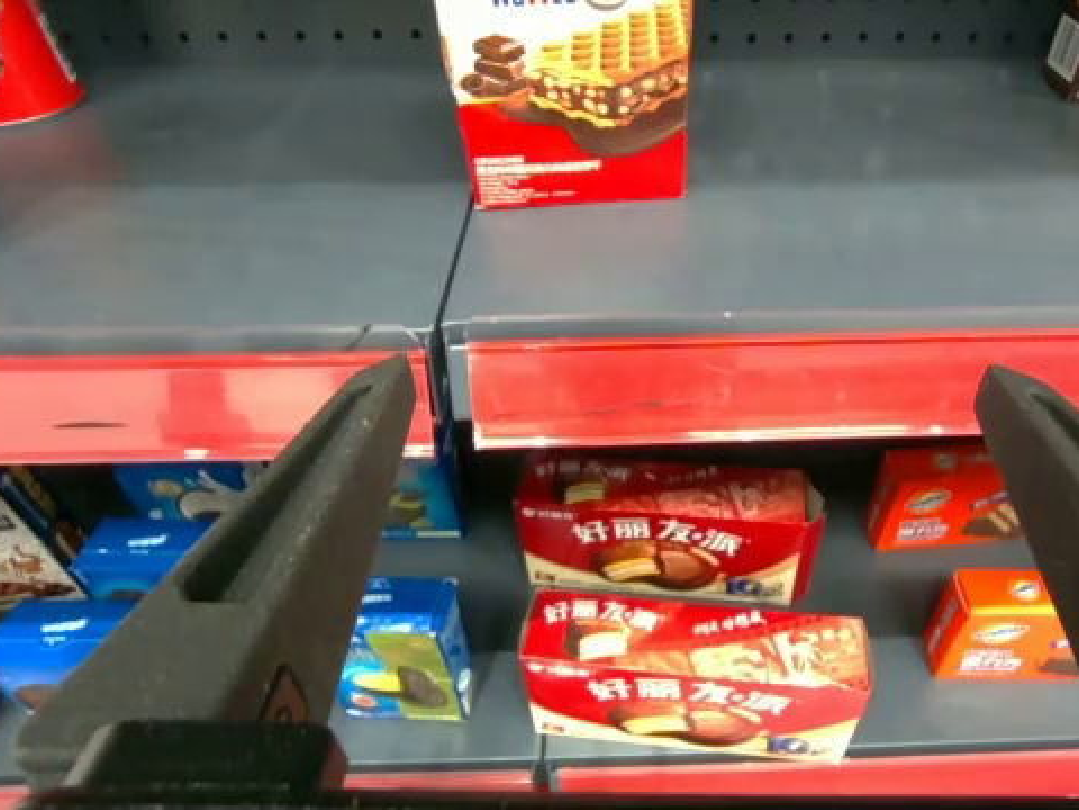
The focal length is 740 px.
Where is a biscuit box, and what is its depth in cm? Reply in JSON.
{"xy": [724, 678], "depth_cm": 46.2}
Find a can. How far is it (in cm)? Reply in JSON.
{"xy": [5, 79], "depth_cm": 37.8}
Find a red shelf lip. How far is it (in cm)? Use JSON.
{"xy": [100, 408], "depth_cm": 25.3}
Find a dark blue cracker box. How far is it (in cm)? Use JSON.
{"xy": [50, 633], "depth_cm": 45.3}
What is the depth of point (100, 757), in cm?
5.7
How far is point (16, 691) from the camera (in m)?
0.456
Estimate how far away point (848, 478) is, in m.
0.698
